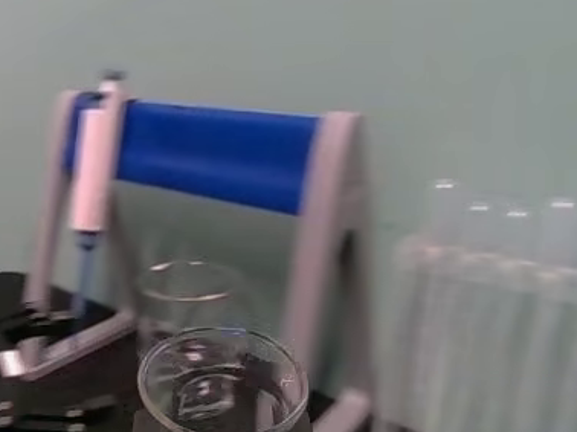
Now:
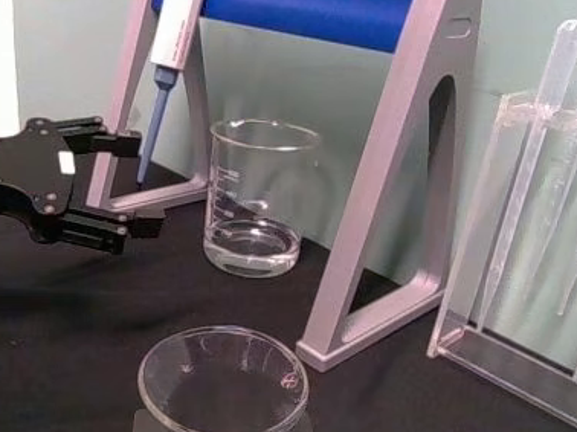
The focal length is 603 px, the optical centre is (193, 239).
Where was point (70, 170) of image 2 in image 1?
[17, 370]
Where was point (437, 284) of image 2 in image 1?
[367, 398]
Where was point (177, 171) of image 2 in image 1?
[101, 302]
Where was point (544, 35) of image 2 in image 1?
[420, 179]
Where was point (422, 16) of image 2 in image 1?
[320, 187]
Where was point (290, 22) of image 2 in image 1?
[201, 186]
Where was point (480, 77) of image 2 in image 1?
[373, 212]
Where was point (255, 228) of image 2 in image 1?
hidden
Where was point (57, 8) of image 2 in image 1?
out of view
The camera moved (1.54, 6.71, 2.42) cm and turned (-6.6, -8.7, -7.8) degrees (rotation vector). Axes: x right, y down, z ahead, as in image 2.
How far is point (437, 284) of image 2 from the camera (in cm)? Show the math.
In image 1: (367, 398)
Lens distortion: small
Corrected for the turn = (367, 398) rotated by (6.6, 8.7, 7.8) degrees = (445, 361)
Shift in y = 361 - 284 = 77 px
Pixels from centre = 361 - 239 = 122 px
Depth = (focal length · move down - pixels from centre · move ahead) / shift = (603 · 6.71 - 122 · 2.42) / 77 = (4046.13 - 295.24) / 77 = 3750.89 / 77 = 48.7 cm
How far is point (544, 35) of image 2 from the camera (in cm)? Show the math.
In image 1: (420, 179)
Lens distortion: small
Corrected for the turn = (420, 179) rotated by (6.6, 8.7, 7.8) degrees = (548, 142)
Shift in y = 142 - 35 = 107 px
Pixels from centre = 142 - 239 = -97 px
Depth = (focal length · move down - pixels from centre · move ahead) / shift = (603 · 6.71 - (-97) · 2.42) / 107 = (4046.13 - (-234.74)) / 107 = 4280.87 / 107 = 40.0 cm
